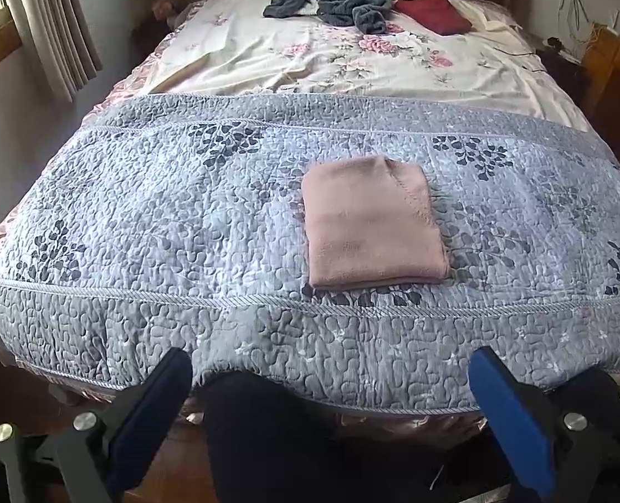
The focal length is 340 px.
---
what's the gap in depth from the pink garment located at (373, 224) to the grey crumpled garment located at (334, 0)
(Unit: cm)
66.4 cm.
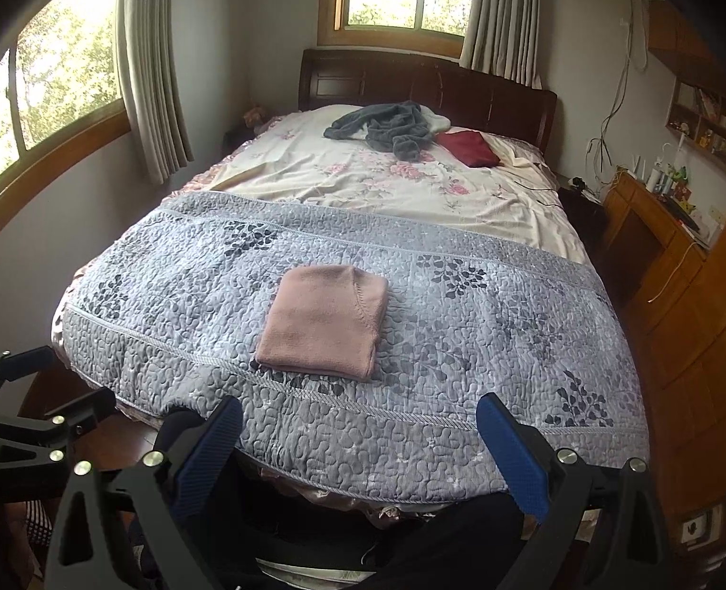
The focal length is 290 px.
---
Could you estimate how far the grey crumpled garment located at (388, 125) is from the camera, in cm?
138.3 cm.
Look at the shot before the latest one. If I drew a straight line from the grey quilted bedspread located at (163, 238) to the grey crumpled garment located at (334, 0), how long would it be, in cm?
129.9 cm.
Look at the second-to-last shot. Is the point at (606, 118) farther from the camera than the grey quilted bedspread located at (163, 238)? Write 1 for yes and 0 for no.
1
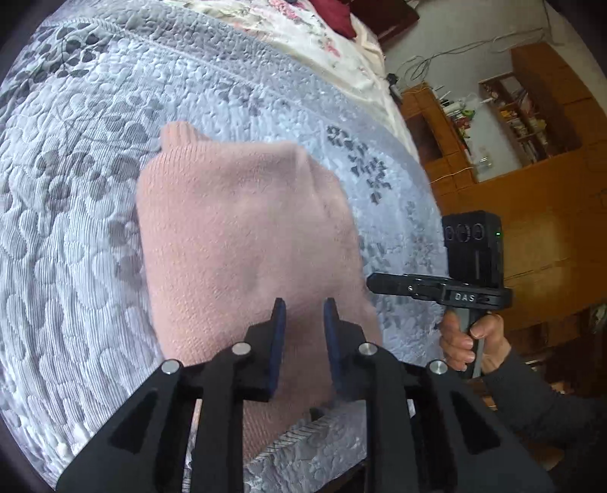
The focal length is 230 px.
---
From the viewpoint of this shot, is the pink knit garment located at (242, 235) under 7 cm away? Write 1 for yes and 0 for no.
0
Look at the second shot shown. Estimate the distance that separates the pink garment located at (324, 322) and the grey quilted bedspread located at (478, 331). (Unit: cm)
33.3 cm.
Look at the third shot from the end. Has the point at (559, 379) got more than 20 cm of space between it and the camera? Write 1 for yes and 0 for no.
1
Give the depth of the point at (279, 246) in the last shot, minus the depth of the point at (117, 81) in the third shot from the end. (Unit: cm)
-142.7 cm.
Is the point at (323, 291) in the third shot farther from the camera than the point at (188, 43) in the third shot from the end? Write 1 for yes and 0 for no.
0
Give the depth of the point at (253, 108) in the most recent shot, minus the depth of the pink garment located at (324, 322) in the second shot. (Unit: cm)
-25.3 cm.
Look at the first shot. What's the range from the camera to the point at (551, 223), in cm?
57.6 cm.
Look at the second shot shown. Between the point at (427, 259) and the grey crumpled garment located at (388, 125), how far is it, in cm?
100.1 cm.
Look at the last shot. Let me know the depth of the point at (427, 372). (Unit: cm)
6.1 cm.
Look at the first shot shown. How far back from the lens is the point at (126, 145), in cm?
72.5 cm.
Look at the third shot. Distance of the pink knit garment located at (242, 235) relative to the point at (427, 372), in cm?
12.1 cm.
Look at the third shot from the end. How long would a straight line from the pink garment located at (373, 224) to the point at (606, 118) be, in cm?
236.4 cm.
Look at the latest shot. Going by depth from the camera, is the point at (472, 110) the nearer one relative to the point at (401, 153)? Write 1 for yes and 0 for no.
0
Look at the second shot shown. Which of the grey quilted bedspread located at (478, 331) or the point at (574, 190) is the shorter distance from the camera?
The grey quilted bedspread located at (478, 331).
